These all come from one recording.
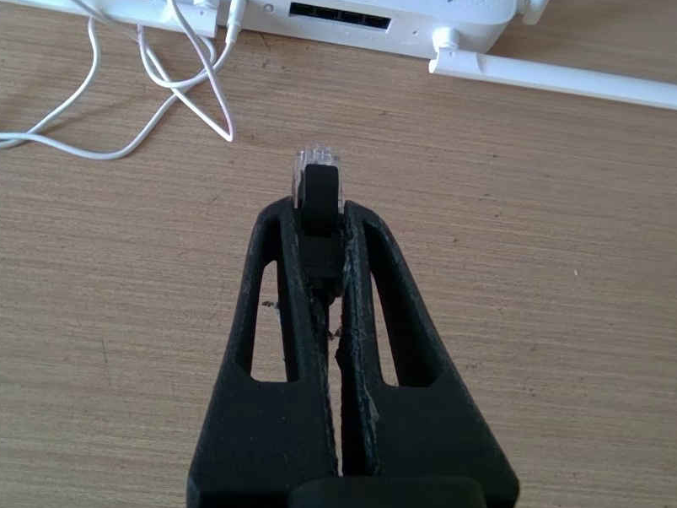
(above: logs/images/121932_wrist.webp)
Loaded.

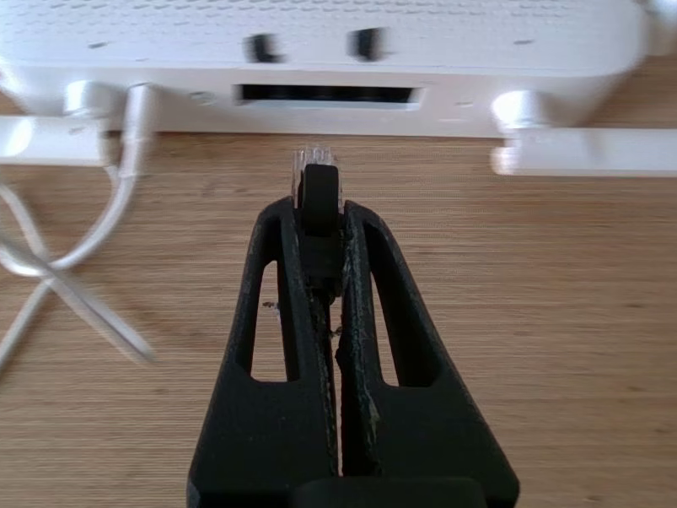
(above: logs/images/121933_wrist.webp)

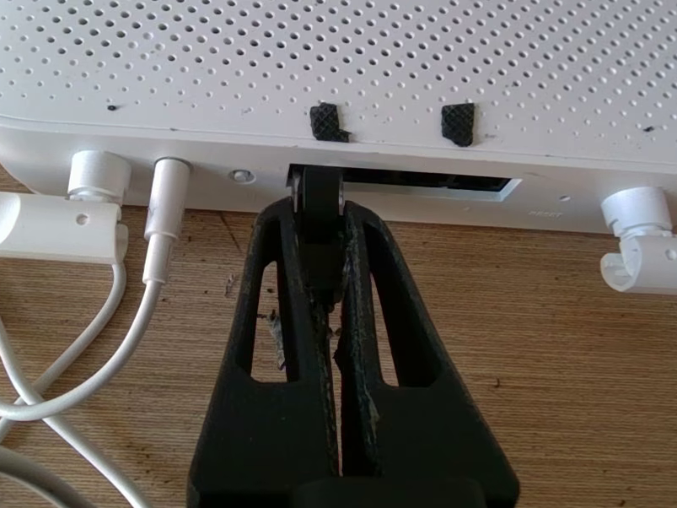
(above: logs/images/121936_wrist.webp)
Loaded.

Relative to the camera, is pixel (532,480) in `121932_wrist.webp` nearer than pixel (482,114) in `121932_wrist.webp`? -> Yep.
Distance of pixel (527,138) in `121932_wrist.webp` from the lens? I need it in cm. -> The distance from the camera to pixel (527,138) in `121932_wrist.webp` is 31.7 cm.
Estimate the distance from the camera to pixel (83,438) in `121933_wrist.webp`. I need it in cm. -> Relative to the camera, pixel (83,438) in `121933_wrist.webp` sits at a depth of 14.1 cm.
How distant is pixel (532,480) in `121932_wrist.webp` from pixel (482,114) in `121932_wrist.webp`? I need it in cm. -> The distance of pixel (482,114) in `121932_wrist.webp` from pixel (532,480) in `121932_wrist.webp` is about 18.9 cm.
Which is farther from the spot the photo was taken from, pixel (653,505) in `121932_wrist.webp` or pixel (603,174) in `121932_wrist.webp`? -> Comparing pixel (653,505) in `121932_wrist.webp` with pixel (603,174) in `121932_wrist.webp`, the object at greater depth is pixel (603,174) in `121932_wrist.webp`.
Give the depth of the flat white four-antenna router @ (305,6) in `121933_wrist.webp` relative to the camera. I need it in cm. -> The distance between the camera and the flat white four-antenna router @ (305,6) in `121933_wrist.webp` comes out to 15.6 cm.
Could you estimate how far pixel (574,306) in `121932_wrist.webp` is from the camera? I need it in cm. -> From where the picture was taken, pixel (574,306) in `121932_wrist.webp` is about 30.0 cm away.
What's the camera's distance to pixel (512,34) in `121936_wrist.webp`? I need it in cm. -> The depth of pixel (512,34) in `121936_wrist.webp` is 13.7 cm.
